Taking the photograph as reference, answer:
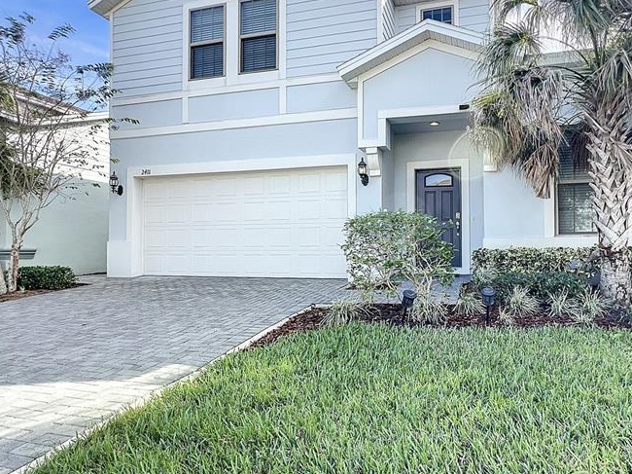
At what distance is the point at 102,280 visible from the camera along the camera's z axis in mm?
11320

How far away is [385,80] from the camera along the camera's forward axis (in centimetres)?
865

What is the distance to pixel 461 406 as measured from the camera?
2.91m

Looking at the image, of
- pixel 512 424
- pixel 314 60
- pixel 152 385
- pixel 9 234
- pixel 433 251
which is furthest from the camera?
pixel 9 234

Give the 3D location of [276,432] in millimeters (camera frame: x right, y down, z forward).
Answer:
(-219, 1214, 2787)

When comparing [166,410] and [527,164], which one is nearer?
[166,410]

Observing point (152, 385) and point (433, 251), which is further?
point (433, 251)

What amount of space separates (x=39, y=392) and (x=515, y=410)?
3.85 metres

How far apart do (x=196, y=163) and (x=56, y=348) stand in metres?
6.16

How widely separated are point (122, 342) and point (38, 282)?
20.0 ft

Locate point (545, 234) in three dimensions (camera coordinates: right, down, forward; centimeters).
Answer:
(430, -5, 768)

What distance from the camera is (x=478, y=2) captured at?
10519mm

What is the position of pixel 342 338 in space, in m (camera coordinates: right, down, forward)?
(0.33, 1.11, 4.82)

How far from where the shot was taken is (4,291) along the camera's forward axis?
389 inches

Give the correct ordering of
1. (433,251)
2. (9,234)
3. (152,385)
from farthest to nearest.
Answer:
(9,234)
(433,251)
(152,385)

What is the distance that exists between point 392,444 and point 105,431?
1.87m

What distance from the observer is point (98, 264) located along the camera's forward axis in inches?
545

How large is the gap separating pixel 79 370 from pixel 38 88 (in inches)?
299

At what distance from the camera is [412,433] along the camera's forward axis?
2.61m

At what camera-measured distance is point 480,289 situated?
627 centimetres

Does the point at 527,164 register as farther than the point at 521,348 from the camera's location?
Yes

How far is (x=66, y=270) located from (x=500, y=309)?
9356mm

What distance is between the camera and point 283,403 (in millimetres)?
3247
